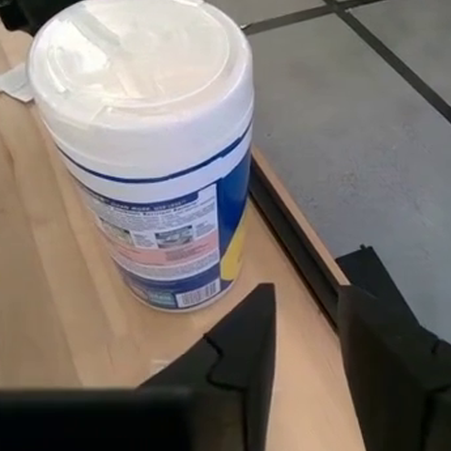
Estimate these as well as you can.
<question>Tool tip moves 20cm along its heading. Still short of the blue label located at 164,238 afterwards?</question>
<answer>no</answer>
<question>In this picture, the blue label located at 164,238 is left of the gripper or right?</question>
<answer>left</answer>
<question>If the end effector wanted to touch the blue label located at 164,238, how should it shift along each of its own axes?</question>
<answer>left 7.2cm / down 3.3cm / forward 13.0cm</answer>
